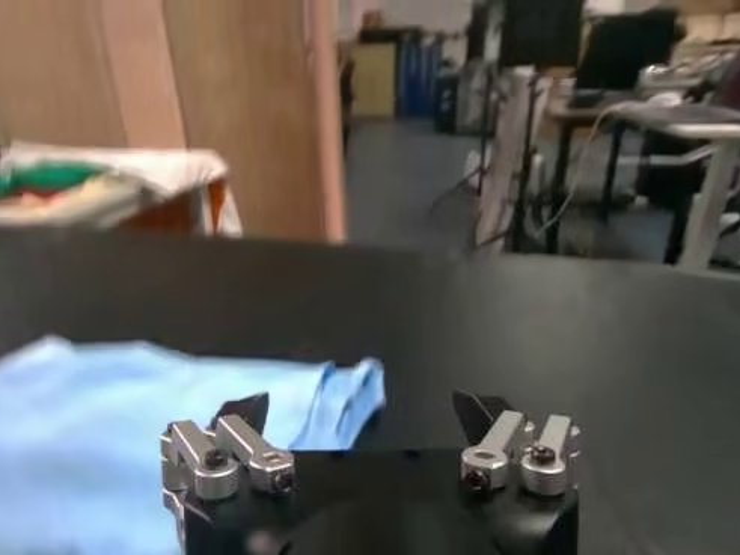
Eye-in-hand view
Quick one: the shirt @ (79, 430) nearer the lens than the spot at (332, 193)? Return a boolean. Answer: True
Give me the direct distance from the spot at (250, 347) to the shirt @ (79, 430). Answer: approx 145 mm
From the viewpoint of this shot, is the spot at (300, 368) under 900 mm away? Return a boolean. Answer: True
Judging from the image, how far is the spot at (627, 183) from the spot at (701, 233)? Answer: Looks like 2330 mm.
